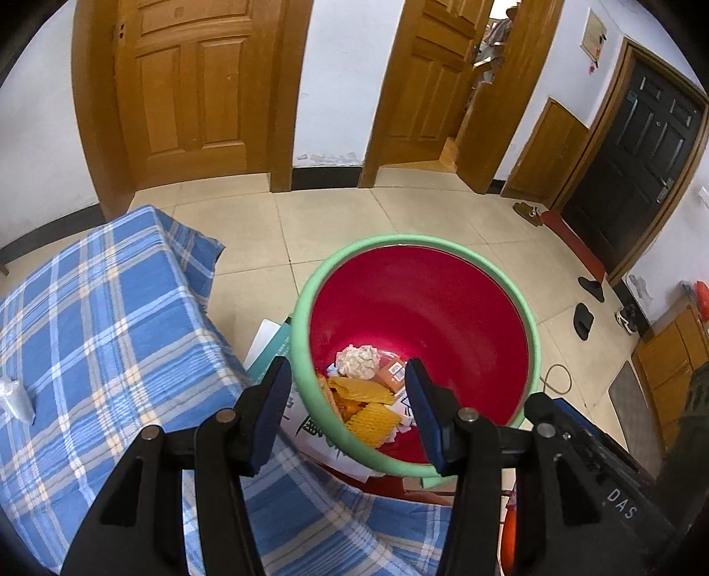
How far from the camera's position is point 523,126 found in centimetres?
124.0

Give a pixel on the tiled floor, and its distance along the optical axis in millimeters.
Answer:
[333,222], 1130 millimeters

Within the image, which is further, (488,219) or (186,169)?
(488,219)

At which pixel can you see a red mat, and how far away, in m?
(572, 239), 1.621 m

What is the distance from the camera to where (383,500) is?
212 millimetres

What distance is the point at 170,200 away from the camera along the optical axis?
105.4 cm

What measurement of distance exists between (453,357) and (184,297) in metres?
0.348

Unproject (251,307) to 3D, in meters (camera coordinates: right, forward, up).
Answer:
(-0.309, 0.805, -0.043)

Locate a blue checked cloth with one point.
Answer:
(89, 319)

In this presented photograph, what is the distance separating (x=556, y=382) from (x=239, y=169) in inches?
69.60

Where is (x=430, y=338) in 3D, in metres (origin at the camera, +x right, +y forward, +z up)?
(0.120, 0.396, -0.067)

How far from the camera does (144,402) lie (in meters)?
0.131

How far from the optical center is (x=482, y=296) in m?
0.298

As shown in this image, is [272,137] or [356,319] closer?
[356,319]

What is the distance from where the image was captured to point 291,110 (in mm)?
898

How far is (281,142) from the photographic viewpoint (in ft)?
3.304

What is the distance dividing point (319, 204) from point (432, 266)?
3.240 feet

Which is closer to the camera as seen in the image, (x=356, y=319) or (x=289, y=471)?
(x=289, y=471)

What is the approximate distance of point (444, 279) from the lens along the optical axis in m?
0.320

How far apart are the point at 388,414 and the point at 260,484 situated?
254mm
